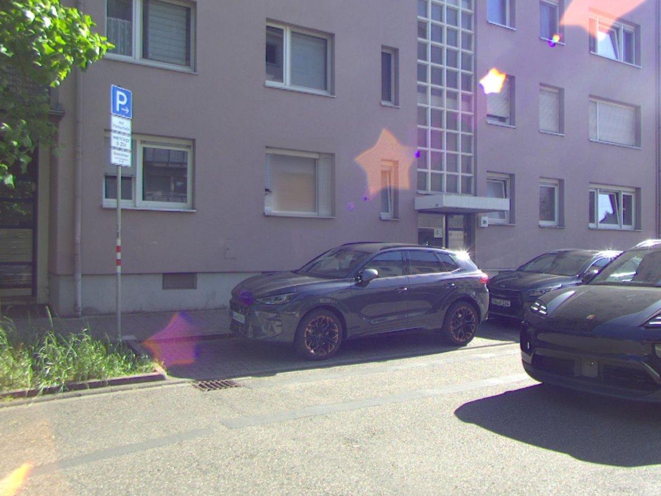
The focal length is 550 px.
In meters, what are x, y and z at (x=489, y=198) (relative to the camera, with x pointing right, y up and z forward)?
(4.07, 1.22, 14.23)

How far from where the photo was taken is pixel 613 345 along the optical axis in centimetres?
541

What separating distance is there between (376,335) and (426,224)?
27.0 ft

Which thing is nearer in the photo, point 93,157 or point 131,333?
point 131,333

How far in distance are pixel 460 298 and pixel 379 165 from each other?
578 centimetres

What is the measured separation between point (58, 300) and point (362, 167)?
288 inches

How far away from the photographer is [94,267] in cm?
1012

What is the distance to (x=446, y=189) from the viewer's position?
13.4 metres

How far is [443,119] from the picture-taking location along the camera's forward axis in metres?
16.3

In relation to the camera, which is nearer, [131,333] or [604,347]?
[604,347]

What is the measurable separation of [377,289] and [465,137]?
8870 mm

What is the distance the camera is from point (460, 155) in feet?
51.8

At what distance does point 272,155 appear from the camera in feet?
40.5

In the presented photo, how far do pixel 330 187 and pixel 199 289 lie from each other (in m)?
3.89

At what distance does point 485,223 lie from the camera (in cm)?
1566

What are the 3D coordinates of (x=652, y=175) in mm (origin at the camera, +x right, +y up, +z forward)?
(11514, 2480, 20106)

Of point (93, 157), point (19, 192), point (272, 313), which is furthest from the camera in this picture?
point (19, 192)

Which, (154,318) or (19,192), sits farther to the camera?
(19,192)

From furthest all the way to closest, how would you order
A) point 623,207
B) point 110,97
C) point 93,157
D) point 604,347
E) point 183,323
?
point 623,207, point 93,157, point 183,323, point 110,97, point 604,347

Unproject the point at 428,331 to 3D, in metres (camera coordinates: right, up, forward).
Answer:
(1.71, -1.41, 9.70)

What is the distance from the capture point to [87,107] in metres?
9.99

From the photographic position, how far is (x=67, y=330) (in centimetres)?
823

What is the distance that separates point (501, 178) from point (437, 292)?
9.36 meters
